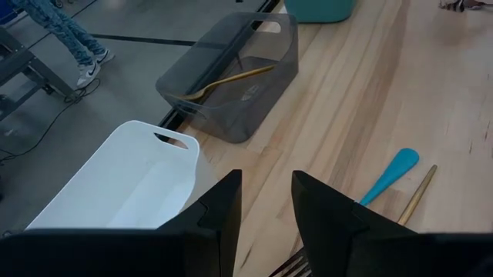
If only the gripper can be moved, which way, left or right, should it go in the camera image to line up with the blue handle?
1. right
2. left
-> 1. right
Suppose you stand behind the camera facing the same way. Which shoulder, left or right, is the blue handle farther from?
1. left
2. right
-> 1. left
